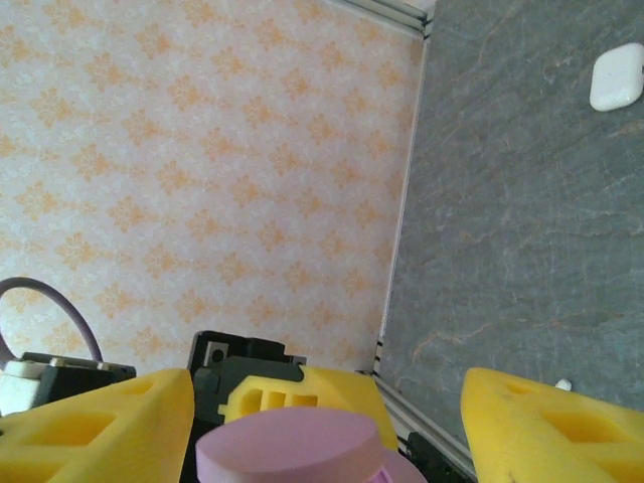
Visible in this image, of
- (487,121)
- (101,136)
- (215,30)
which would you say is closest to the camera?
(487,121)

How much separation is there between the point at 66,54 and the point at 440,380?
0.75m

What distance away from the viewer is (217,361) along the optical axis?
18.4cm

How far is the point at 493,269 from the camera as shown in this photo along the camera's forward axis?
51.1cm

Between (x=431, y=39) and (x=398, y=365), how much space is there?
59.1 centimetres

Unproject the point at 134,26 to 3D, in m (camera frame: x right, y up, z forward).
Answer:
(-0.308, 0.340, 0.625)

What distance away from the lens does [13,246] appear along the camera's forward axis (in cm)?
58.6

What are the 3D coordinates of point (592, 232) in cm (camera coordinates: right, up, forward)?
(27.2, 0.5, 39.8)

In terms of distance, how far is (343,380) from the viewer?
0.14 metres

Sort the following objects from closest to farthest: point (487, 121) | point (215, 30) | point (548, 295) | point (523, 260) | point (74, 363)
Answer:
point (74, 363) < point (548, 295) < point (523, 260) < point (487, 121) < point (215, 30)

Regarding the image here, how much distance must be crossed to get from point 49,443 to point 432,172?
65.5 cm

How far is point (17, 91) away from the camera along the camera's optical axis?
57.5cm

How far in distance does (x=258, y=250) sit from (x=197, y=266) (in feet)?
0.36

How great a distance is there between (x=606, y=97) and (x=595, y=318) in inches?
8.63

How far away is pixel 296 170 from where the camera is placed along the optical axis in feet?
2.43

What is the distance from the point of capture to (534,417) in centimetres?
6.7

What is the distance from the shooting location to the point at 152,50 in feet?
2.09

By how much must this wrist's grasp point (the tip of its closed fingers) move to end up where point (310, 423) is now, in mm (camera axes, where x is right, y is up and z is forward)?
(-4, -12, 6)

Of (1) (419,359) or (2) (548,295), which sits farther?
(1) (419,359)

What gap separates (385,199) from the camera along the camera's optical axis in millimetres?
816

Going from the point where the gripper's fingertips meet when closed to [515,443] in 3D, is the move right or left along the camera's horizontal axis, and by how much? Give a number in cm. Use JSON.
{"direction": "right", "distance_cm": 3.3}

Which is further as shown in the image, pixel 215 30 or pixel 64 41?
pixel 215 30

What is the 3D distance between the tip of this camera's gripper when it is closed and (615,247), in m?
0.40

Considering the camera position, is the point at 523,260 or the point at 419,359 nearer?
the point at 523,260

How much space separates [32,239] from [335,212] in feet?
1.65

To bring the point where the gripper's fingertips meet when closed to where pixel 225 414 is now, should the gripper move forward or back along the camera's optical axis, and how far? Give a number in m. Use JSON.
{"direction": "forward", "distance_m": 0.056}

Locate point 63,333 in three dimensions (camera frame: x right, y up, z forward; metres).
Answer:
(-0.417, -0.152, 0.619)
